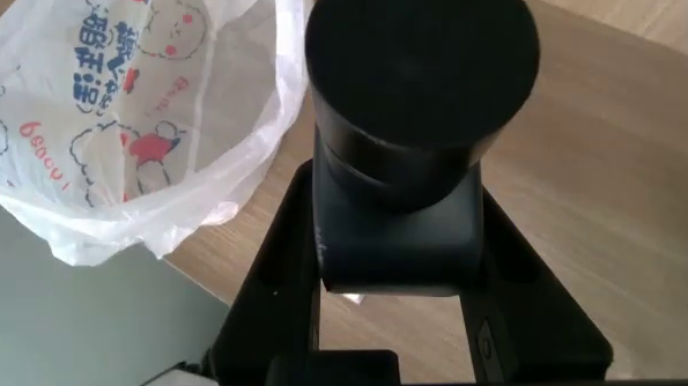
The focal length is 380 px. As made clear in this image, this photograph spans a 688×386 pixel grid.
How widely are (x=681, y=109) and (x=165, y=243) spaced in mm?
502

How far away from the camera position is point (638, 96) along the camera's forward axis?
1.231 feet

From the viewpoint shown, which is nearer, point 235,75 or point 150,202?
point 150,202

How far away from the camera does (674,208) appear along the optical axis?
35.6cm

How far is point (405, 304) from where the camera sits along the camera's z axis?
36.8 centimetres

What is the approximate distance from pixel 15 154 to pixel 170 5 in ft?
0.833

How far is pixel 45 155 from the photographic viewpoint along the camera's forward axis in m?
0.367

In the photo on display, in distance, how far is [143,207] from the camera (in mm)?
294

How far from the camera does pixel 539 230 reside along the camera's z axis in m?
0.368

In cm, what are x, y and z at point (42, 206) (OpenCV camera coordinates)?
(-22.0, 1.0, 27.9)

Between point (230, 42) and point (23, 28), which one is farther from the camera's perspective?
point (230, 42)

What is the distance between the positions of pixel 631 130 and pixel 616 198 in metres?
0.072

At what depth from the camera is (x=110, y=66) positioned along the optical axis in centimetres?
39.5

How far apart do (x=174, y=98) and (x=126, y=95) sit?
0.057m

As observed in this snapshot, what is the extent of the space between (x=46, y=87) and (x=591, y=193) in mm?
525

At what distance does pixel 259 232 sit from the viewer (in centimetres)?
39.4

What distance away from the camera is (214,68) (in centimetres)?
46.9

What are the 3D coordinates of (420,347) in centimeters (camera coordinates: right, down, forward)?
(7.3, 14.6, 35.6)

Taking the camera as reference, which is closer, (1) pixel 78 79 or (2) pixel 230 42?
(1) pixel 78 79

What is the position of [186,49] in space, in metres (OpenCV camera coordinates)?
(-0.197, -0.181, 0.476)

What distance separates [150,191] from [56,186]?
8.6 centimetres
